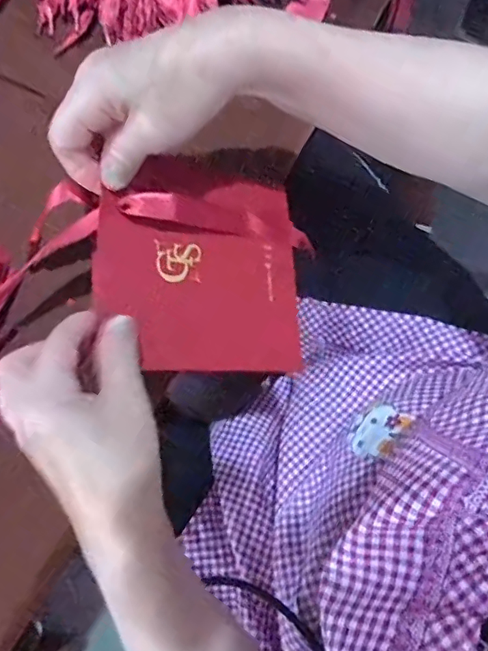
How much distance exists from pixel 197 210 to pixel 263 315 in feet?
0.274

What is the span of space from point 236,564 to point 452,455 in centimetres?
21.6

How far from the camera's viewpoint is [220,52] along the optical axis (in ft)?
0.871

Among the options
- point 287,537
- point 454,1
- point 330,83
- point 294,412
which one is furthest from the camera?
point 454,1

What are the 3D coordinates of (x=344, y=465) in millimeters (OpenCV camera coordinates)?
(73, 101, 366)

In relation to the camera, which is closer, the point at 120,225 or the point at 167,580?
the point at 167,580

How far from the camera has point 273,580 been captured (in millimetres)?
363

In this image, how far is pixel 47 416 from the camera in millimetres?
254

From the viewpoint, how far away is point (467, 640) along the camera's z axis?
0.191 meters

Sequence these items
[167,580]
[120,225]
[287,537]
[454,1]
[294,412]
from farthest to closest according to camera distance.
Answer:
[454,1]
[294,412]
[287,537]
[120,225]
[167,580]

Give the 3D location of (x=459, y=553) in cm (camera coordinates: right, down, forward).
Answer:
(9.7, 10.3, 22.7)

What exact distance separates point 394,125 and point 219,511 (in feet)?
0.995

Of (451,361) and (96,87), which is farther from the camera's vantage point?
(451,361)

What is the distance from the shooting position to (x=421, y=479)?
229 millimetres

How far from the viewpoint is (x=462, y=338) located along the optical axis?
0.410m

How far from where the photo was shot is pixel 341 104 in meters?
0.296

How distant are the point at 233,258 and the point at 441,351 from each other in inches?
7.53

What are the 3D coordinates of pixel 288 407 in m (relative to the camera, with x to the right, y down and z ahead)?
(0.039, 0.071, 0.439)

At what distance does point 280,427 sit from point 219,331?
13.8 centimetres

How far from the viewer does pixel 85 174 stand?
305 mm

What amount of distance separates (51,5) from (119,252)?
0.878 ft

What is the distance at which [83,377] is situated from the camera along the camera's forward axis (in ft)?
0.879

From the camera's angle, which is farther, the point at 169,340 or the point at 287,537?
the point at 287,537
